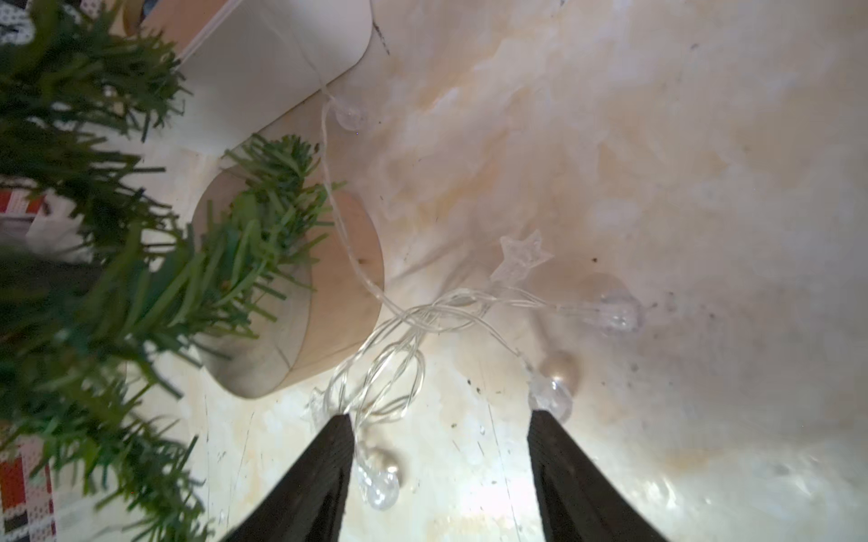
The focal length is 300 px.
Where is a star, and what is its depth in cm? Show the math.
Position in the image: (525, 254)
Edges: (504, 236), (526, 276)
Size in pixels = √((526 - 504)² + (276 - 236)²) = 46 px
Physical size ≈ 2.0 cm
Depth = focal length × physical size / size in pixels = 300 × 2.0 / 46 = 13.0 cm
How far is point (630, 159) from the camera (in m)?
0.118
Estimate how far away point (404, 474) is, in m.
0.166
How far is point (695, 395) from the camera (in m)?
0.108
